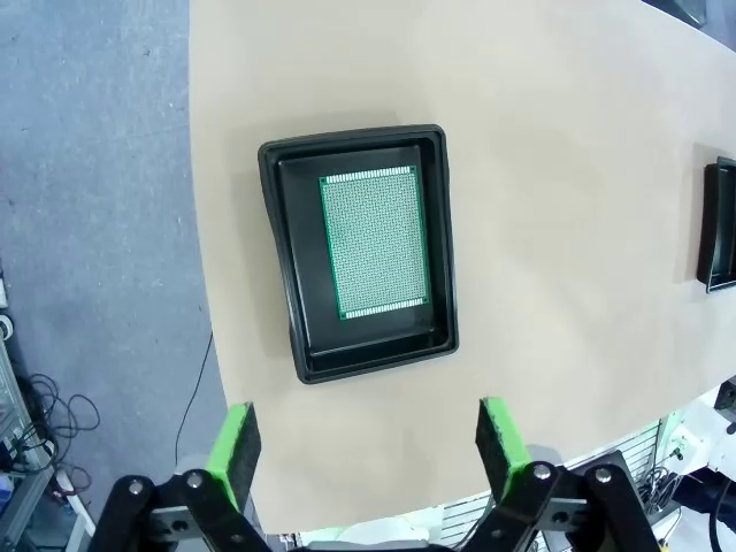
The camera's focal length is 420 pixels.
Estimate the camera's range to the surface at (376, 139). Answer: 11.5 in.
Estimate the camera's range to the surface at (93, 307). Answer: 43.1 in.
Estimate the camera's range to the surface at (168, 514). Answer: 3.4 in.
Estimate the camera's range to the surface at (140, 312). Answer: 44.8 in.
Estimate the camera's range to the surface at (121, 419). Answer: 47.6 in.
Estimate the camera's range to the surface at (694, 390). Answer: 21.0 in.
